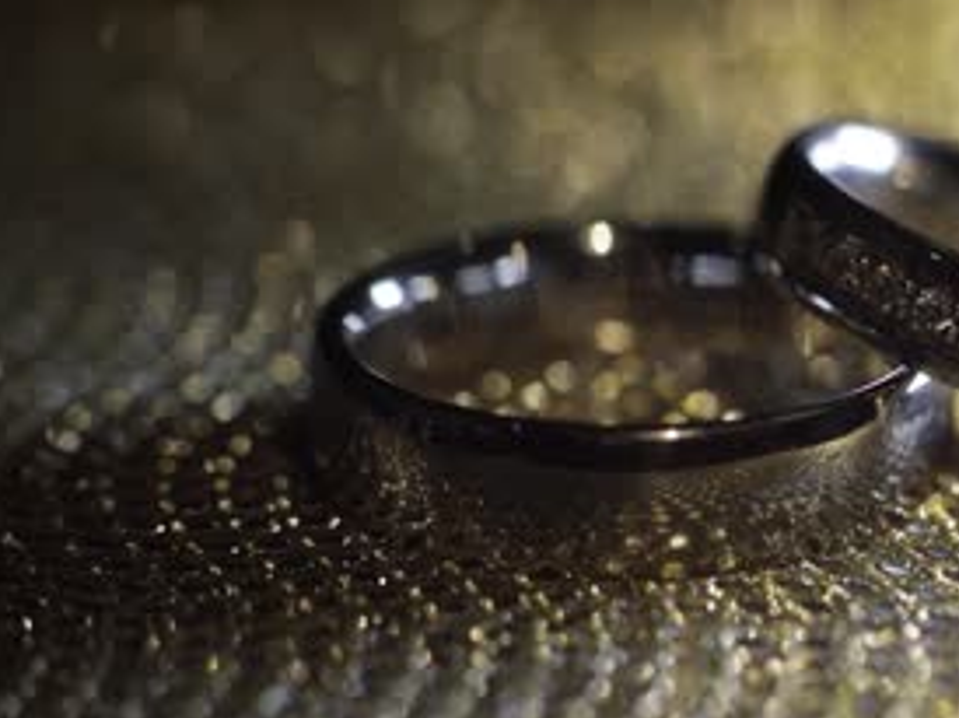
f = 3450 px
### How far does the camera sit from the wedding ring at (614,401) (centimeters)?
~12.1 centimetres.

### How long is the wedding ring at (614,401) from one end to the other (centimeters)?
~2.1 centimetres.

